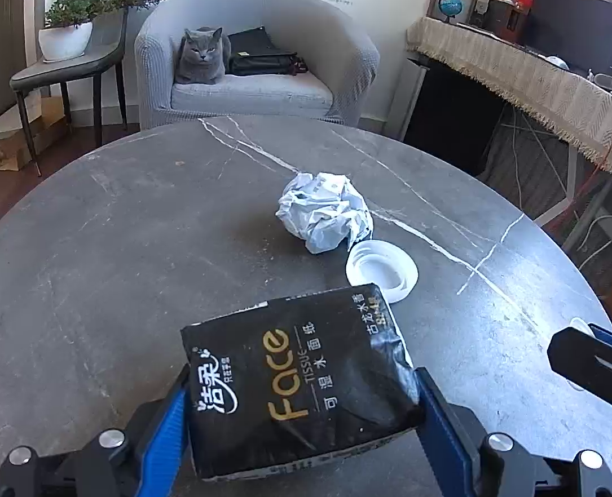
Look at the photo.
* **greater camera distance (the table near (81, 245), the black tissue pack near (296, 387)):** The table.
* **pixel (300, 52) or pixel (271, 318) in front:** Pixel (271, 318).
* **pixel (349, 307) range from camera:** 11.4 cm.
